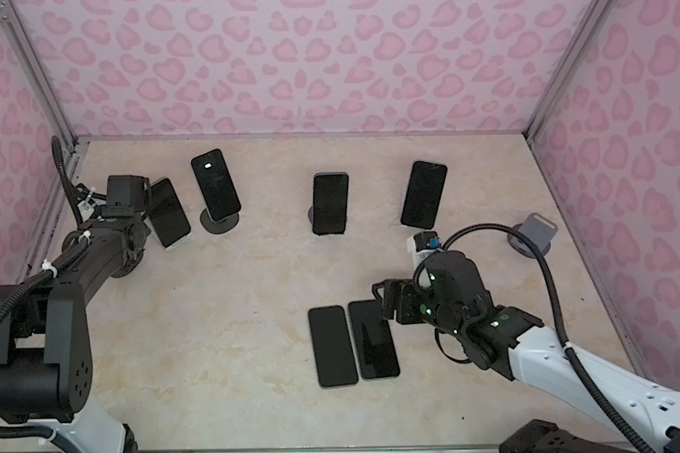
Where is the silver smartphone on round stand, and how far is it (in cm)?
(211, 170), 97.4 cm
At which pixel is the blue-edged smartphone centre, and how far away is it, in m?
(330, 190), 0.976 m
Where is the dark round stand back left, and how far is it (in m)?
(222, 227), 1.044 m
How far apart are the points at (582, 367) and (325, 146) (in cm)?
77.5
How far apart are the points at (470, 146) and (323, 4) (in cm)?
52.8
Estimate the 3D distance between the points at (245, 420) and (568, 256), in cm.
74.0
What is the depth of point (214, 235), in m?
1.041
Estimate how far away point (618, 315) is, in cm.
98.2
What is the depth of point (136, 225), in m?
0.709
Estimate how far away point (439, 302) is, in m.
0.692
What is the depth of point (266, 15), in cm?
101.4
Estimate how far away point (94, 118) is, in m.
1.213
